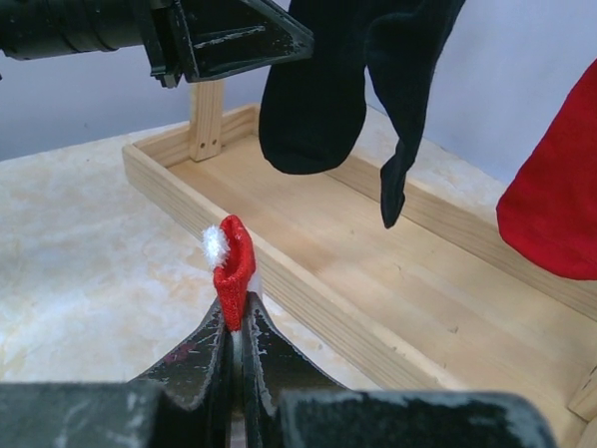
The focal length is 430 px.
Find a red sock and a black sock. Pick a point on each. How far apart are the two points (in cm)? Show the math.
Red sock: pixel (588, 200), depth ≈ 26.2 cm
Black sock: pixel (314, 95), depth ≈ 32.8 cm
Offset in the image plane ≈ 18.1 cm
Depth offset = 32.8 − 26.2 = 6.6 cm
Distance = √(offset in the image plane² + depth offset²) = √(18.1² + 6.6²) = 19.3 cm
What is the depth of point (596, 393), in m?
0.33
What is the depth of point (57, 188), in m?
0.58
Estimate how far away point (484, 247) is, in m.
0.48
